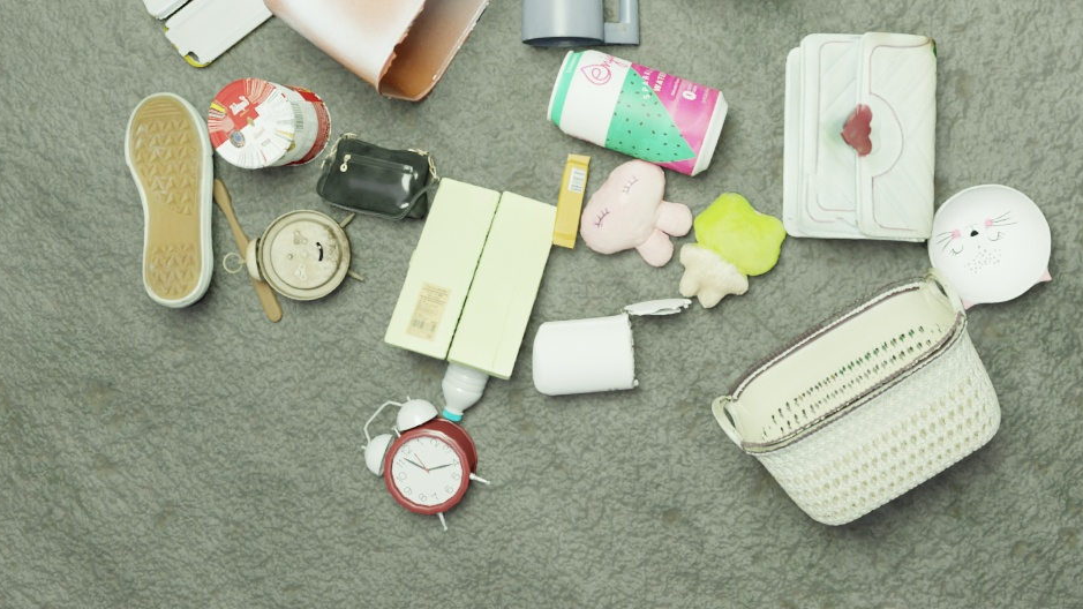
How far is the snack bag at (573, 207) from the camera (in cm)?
108.6
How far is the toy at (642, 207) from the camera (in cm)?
108.0
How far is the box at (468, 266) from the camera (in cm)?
107.6
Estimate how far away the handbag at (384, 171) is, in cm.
110.2
